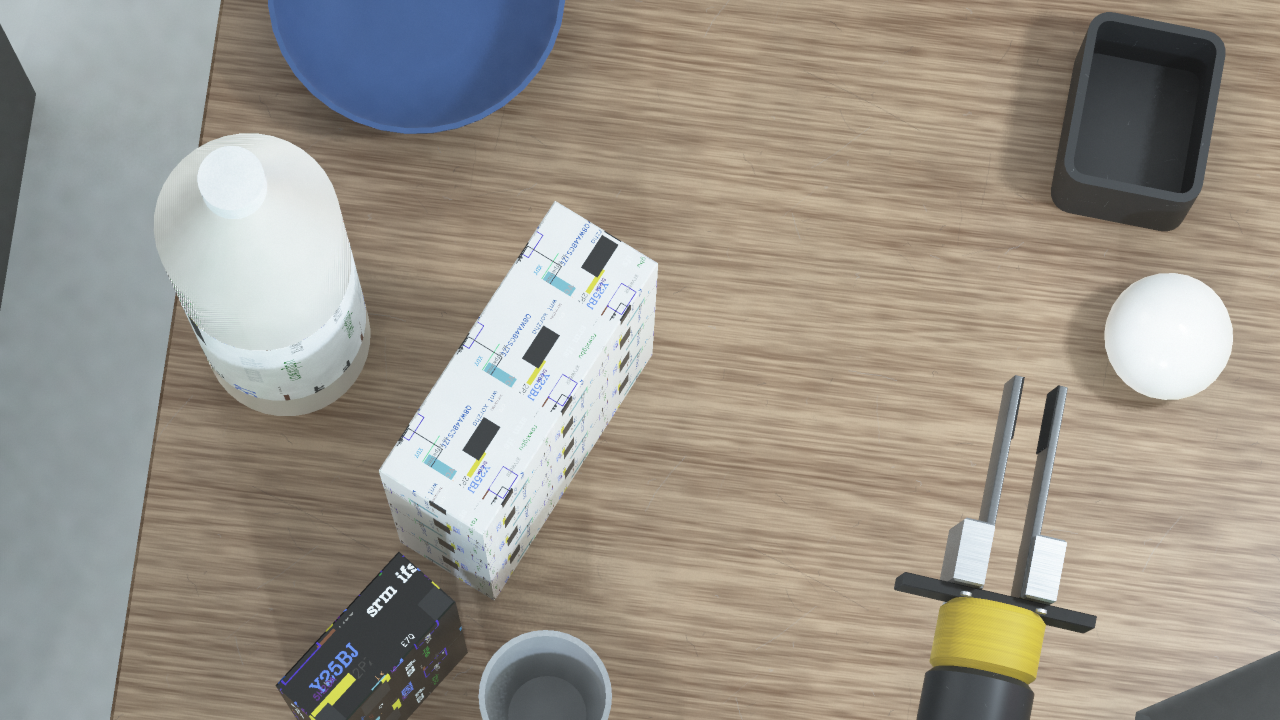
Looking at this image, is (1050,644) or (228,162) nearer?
(228,162)

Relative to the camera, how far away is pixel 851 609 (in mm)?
1926

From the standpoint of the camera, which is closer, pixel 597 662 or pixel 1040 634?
pixel 1040 634

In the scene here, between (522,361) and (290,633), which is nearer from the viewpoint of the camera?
(522,361)

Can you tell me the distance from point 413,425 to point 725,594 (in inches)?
10.07

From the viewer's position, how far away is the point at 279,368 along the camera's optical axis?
1.835 m

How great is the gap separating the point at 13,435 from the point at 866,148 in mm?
962

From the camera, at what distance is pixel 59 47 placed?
9.160 feet

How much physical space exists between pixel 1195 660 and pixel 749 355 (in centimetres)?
28.4

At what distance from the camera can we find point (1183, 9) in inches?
78.79

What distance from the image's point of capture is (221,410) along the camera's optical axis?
1946mm

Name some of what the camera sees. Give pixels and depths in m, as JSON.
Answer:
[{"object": "ball", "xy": [1168, 336], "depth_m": 1.893}, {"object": "box", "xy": [523, 400], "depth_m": 1.747}]

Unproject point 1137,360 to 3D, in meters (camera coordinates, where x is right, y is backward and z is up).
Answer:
(0.258, -1.902, 0.000)

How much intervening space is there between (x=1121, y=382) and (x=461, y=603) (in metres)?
0.370

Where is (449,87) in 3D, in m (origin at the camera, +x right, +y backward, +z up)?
(-0.103, -1.981, 0.147)

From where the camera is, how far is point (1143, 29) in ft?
6.365

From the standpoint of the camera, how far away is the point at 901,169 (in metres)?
1.980

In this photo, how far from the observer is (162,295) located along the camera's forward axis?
2.750 meters
